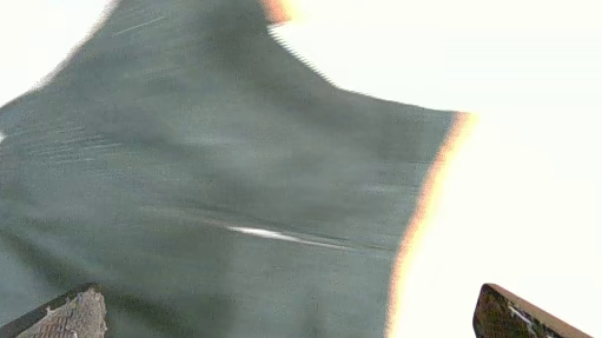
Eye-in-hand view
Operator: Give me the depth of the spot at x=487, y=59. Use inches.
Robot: I'd estimate 14.1 inches.
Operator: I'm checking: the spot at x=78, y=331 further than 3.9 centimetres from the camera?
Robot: yes
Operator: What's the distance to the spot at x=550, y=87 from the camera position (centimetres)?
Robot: I'd estimate 35.0 centimetres.
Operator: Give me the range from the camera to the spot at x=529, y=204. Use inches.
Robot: I'd say 15.0 inches.
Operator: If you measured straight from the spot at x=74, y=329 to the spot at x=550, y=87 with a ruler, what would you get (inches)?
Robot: ~15.8 inches
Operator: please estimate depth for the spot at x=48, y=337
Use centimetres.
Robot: 7.3 centimetres or so.
